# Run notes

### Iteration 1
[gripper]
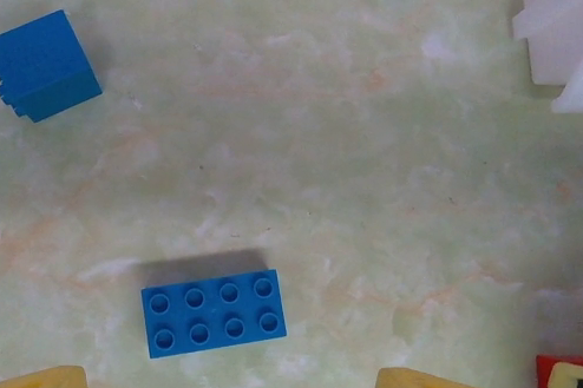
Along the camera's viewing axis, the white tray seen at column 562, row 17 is 23.6 centimeters out.

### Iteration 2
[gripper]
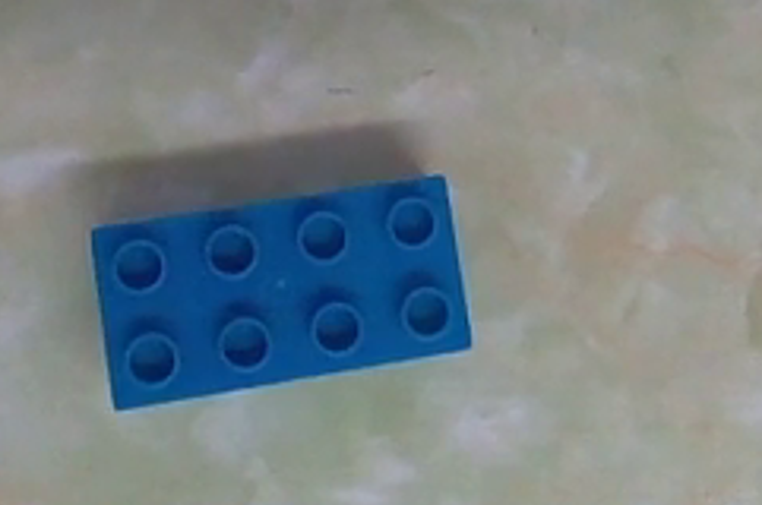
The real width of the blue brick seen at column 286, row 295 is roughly 3.1 centimeters.
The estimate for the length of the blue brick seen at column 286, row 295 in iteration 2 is 6.4 centimeters.
